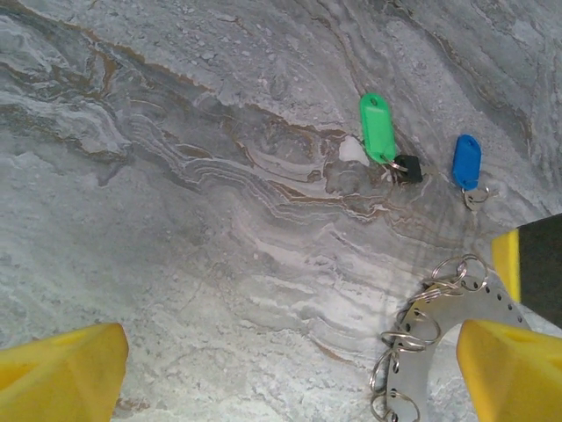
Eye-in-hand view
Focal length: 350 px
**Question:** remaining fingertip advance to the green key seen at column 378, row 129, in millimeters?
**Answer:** 147 millimeters along the approach axis.

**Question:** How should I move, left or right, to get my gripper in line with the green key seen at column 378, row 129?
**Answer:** Right for the green key seen at column 378, row 129.

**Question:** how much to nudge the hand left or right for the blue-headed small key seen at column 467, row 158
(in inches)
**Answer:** My estimate is 5.0 inches right.

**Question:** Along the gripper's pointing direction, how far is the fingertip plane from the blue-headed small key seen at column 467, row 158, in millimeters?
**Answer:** Looks like 170 millimeters.

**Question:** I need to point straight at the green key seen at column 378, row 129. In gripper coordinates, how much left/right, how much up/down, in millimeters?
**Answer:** Move the gripper 55 millimeters right and 25 millimeters up.

